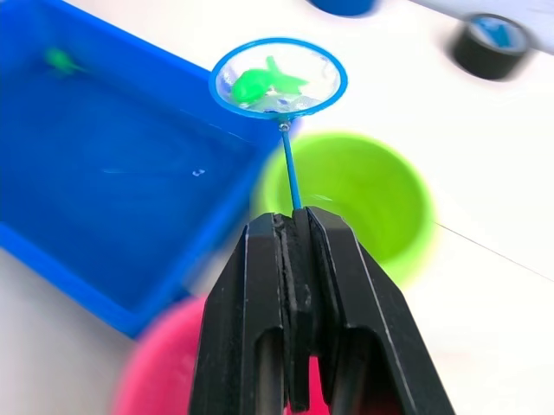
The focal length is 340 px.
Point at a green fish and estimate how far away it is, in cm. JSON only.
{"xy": [56, 58], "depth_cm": 33.7}
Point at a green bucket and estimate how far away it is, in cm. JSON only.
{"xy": [366, 183], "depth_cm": 24.9}
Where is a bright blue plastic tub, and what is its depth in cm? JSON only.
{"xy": [139, 202], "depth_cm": 27.1}
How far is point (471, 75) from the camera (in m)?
0.429
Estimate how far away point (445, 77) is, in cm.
42.5
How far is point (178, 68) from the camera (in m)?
0.285
